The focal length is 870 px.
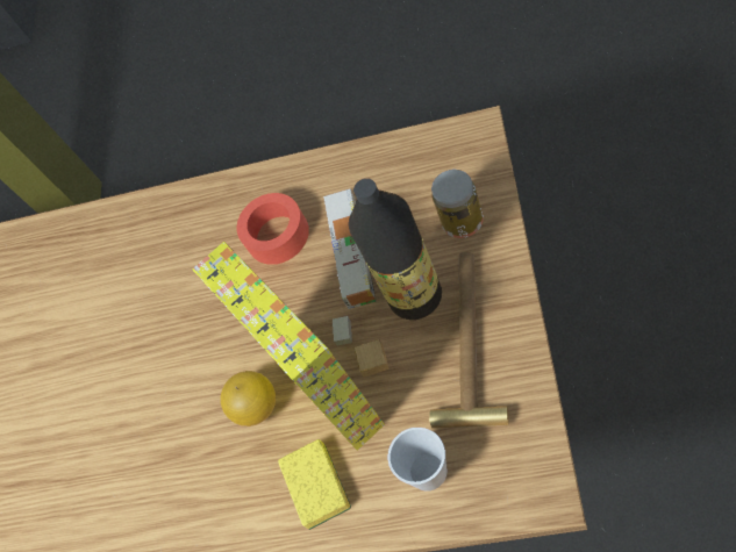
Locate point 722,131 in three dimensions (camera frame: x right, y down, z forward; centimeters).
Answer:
(92.4, -37.6, 229.3)

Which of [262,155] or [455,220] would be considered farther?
[262,155]

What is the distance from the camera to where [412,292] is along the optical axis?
1.29m

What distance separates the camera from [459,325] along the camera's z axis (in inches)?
51.94

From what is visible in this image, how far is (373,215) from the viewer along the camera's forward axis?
3.738ft

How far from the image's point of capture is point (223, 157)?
2.69 m

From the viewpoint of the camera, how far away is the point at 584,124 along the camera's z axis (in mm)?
2411

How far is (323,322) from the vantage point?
1.40 meters

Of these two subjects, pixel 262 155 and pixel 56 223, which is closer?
pixel 56 223

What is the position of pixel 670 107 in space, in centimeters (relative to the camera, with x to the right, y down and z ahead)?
(81.4, -45.4, 236.7)

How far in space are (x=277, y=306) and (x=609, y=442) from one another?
1.18 meters

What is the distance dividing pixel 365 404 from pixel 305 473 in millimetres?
147

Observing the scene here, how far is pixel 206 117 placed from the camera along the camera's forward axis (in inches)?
109.70

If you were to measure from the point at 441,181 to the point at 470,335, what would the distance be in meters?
0.24

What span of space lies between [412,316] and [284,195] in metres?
0.32

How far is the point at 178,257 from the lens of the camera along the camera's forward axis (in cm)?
153.9
